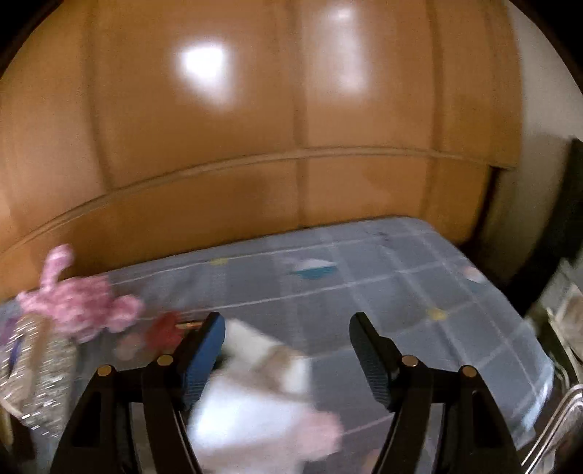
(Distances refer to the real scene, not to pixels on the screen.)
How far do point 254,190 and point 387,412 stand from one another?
16.75 inches

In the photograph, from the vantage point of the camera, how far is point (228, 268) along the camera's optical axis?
38.6 cm

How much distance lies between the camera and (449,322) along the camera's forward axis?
0.259 m

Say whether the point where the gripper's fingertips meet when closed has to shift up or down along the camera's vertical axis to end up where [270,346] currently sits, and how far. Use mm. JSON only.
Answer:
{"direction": "down", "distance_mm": 66}

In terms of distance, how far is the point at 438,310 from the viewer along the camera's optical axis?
0.281 metres

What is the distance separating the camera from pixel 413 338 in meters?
0.251

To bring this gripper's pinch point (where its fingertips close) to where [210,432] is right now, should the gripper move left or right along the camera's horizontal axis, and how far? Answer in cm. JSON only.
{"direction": "left", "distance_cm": 6.3}

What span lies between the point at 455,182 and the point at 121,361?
0.908 meters

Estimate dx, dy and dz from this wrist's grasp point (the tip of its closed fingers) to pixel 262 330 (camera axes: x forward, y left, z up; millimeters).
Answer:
(158, 33, -63)

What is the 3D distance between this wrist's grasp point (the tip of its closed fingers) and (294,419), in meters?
0.110

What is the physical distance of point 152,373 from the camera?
0.063m

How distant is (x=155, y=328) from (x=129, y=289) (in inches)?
5.40

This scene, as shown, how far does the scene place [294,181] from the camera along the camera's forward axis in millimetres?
438

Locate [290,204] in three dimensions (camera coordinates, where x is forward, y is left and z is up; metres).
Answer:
(0.465, -0.009, 0.108)

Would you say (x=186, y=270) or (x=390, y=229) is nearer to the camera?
(x=186, y=270)

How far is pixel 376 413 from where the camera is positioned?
0.602 feet

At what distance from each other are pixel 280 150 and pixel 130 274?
392 millimetres

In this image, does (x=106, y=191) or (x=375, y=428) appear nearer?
(x=375, y=428)

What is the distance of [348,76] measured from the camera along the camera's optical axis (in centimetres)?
32.3

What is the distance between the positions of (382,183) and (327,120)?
0.205m

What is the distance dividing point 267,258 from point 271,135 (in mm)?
229

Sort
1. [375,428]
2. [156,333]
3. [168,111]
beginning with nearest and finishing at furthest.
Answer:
[375,428] → [156,333] → [168,111]

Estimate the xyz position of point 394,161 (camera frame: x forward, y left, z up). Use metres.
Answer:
(0.455, -0.254, 0.222)

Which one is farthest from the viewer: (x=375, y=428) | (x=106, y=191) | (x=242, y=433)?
(x=106, y=191)

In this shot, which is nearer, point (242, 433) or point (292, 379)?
point (242, 433)

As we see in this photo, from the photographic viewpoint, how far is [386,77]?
0.330 metres

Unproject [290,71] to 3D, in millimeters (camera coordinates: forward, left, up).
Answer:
(304, -8, 330)
